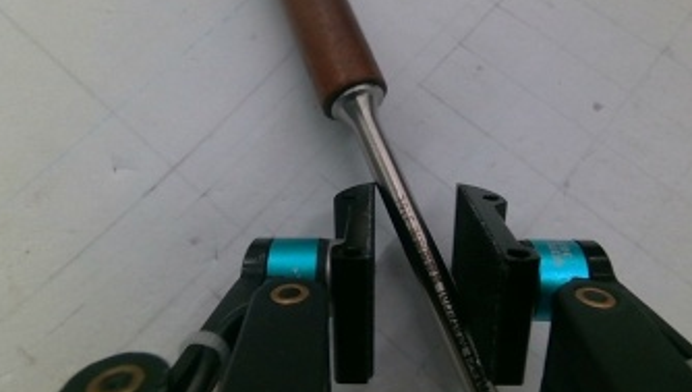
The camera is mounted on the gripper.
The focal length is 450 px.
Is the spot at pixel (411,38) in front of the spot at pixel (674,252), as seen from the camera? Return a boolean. false
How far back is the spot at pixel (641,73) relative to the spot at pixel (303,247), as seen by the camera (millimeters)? 50 mm
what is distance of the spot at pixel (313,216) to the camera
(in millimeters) 116 mm
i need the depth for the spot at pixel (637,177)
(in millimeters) 117 mm
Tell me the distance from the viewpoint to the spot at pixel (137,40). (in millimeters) 137 mm
